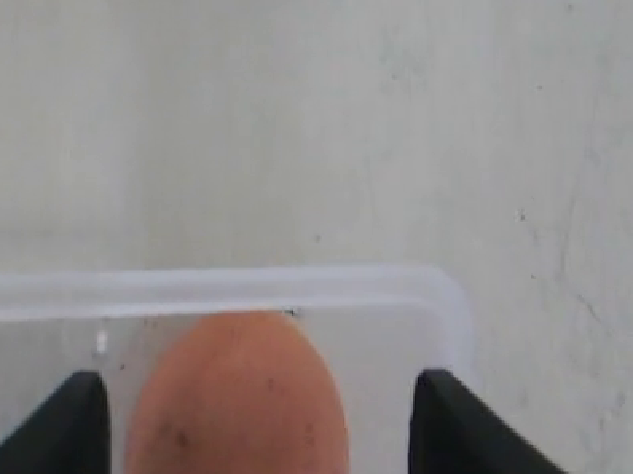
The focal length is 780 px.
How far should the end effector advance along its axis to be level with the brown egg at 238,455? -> 0.7 cm
